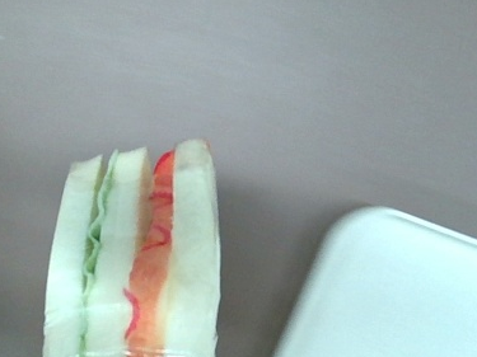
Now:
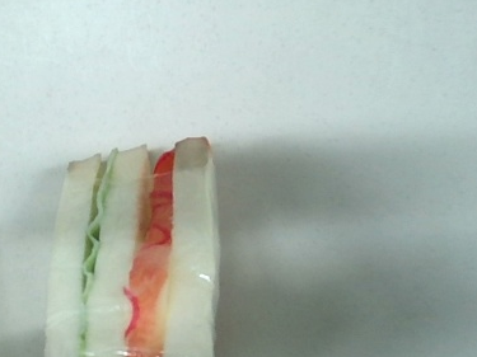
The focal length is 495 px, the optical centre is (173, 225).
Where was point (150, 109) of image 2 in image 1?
[424, 306]
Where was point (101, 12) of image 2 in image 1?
[426, 250]
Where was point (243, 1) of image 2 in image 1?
out of view
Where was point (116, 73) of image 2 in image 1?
[417, 281]
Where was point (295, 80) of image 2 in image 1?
out of view
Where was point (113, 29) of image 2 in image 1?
[428, 261]
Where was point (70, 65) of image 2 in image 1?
[396, 268]
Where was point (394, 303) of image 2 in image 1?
out of view
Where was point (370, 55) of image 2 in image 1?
out of view
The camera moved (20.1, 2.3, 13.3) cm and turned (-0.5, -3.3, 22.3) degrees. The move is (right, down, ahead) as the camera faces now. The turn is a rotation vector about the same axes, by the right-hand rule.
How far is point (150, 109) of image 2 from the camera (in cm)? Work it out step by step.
Same point in image 1: (424, 306)
Lens distortion: small
Without the rotation = (424, 306) rotated by (0.5, 3.3, -22.3) degrees = (472, 194)
Parallax in x = 472 - 150 = 322 px
Pixels from centre = 472 - 173 = 299 px
Depth = (focal length * move right - pixels from centre * move ahead) / parallax = (495 * 20.1 - 299 * 13.3) / 322 = (9949.5 - 3976.7) / 322 = 5972.8 / 322 = 18.5 cm
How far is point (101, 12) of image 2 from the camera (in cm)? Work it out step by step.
Same point in image 1: (426, 250)
Lens distortion: small
Without the rotation = (426, 250) rotated by (0.5, 3.3, -22.3) degrees = (452, 140)
Parallax in x = 452 - 101 = 351 px
Pixels from centre = 452 - 173 = 279 px
Depth = (focal length * move right - pixels from centre * move ahead) / parallax = (495 * 20.1 - 279 * 13.3) / 351 = (9949.5 - 3710.7) / 351 = 6238.8 / 351 = 17.8 cm
